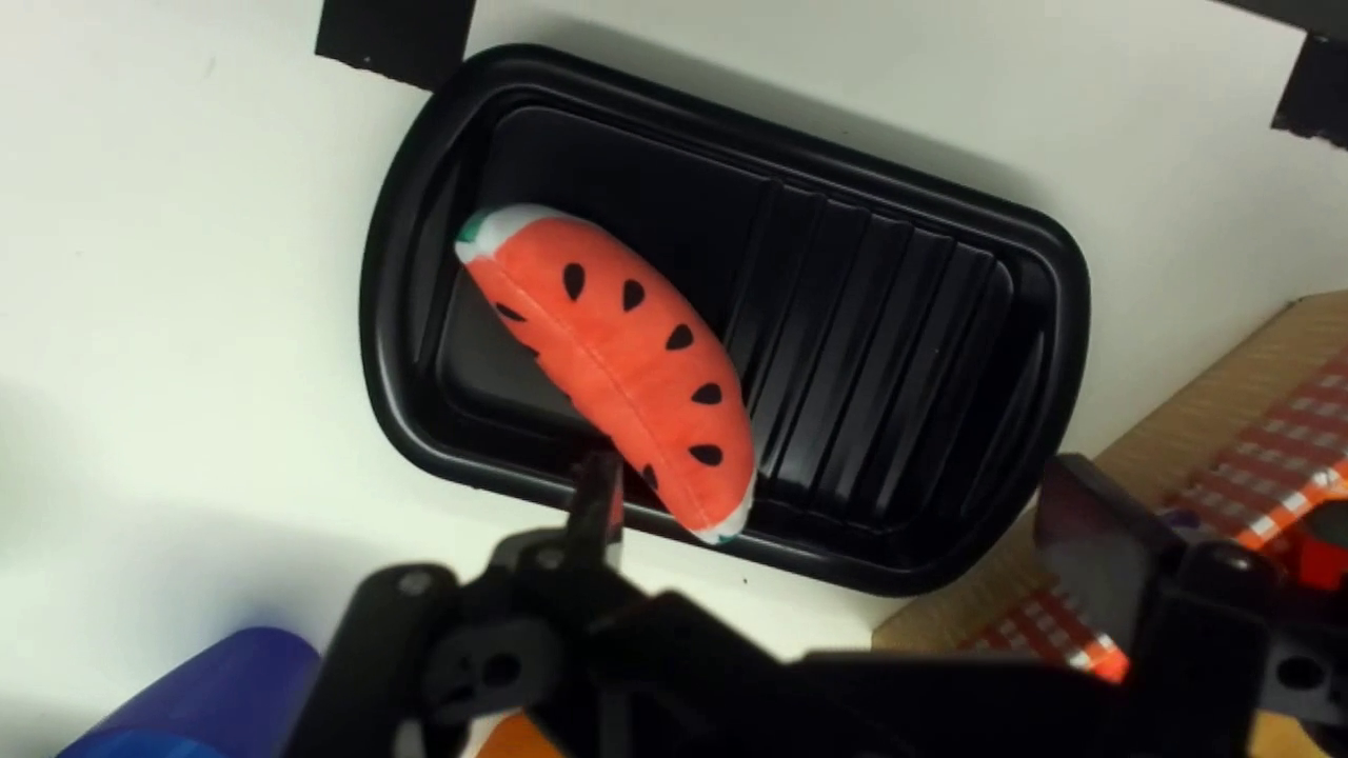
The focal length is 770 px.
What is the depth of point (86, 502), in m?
0.31
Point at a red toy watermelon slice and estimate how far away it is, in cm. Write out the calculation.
Position in the image: (632, 357)
Endpoints: (500, 210), (753, 489)
Size in the image = √((753 - 500)² + (489 - 210)²) = 377 px
Physical size ≈ 12.4 cm
Depth = focal length × physical size / size in the image = 770 × 12.4 / 377 = 25.3 cm
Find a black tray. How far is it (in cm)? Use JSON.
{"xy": [632, 157], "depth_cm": 28.1}
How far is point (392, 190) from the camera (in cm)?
25.8
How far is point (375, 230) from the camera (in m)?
0.26
